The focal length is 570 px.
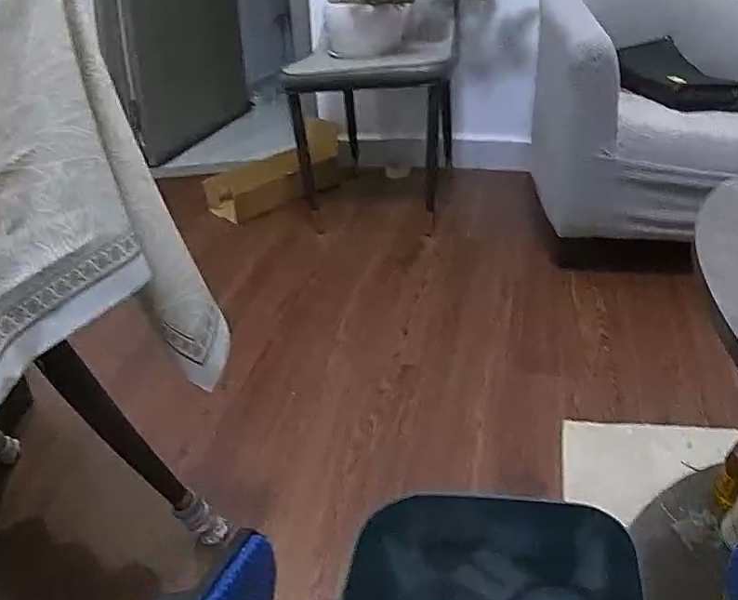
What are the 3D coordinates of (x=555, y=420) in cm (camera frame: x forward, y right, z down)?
(85.6, 29.3, 18.9)

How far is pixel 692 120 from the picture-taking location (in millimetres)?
1024

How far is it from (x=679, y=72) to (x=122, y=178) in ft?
4.126

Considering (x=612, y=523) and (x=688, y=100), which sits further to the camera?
(x=688, y=100)

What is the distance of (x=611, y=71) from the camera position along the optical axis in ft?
2.987

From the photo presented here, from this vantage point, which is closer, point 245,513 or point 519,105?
point 245,513

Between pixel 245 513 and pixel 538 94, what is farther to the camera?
pixel 538 94

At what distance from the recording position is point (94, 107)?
42.3 centimetres

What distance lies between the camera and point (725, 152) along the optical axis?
95.5 centimetres

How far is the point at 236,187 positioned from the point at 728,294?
5.386 ft

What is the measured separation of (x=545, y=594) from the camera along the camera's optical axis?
493 mm

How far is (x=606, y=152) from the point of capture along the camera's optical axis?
1009mm

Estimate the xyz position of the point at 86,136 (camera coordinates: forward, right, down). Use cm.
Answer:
(40.6, -23.1, -13.4)

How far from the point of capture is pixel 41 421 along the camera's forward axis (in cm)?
102.3

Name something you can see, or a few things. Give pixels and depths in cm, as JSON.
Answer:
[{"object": "grey armchair", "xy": [652, 114], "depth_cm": 104.1}, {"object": "teal trash bin", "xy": [489, 561], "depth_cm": 47.9}]

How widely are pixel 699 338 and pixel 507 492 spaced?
1.779 feet

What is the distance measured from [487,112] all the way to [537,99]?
0.420m

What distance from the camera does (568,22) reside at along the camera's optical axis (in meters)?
0.956
